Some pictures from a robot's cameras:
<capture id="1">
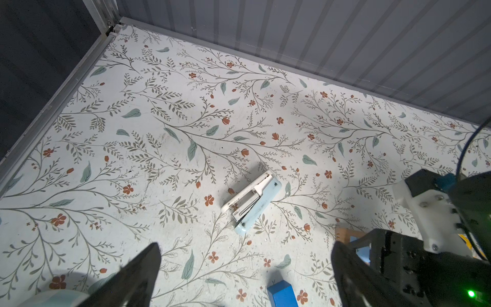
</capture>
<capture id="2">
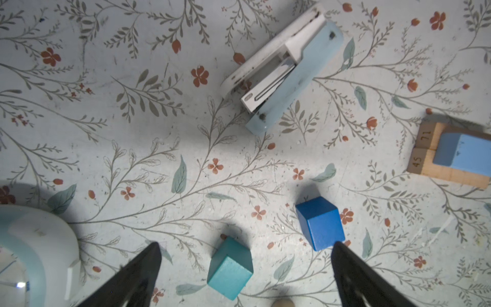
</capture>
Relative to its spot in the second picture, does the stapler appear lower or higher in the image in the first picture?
lower
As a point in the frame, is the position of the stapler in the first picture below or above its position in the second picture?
below
